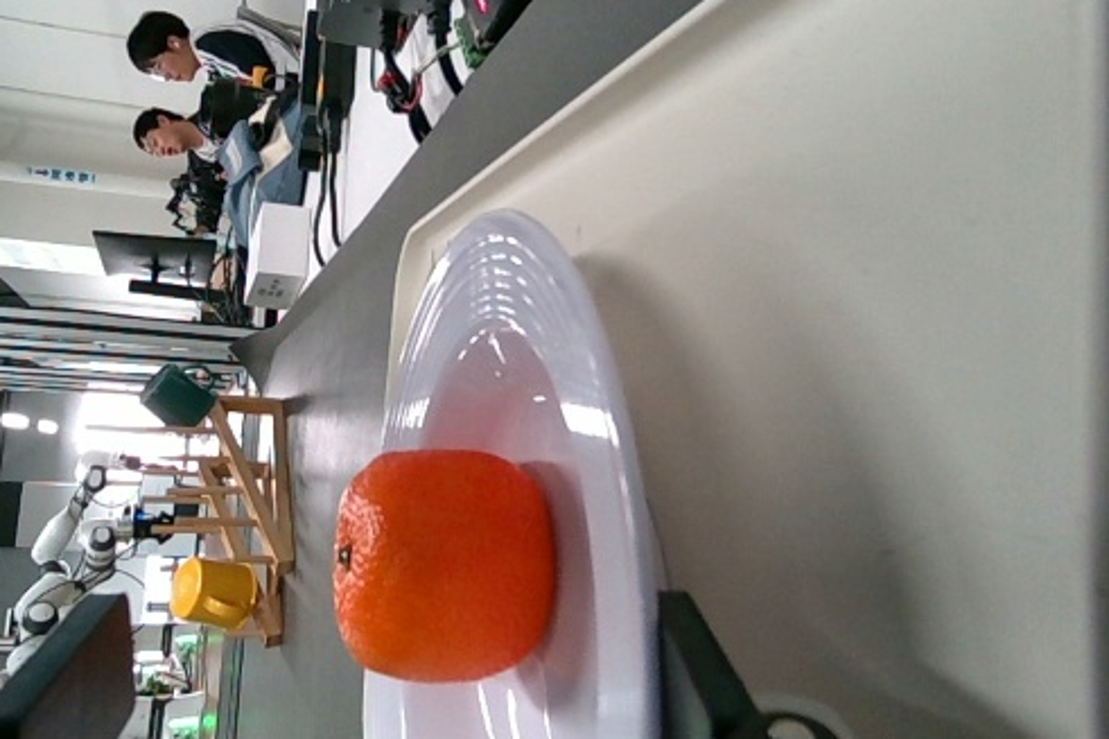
The orange is approximately 5.7 centimetres in width.
The distance between the lens and the orange is 21.5 centimetres.
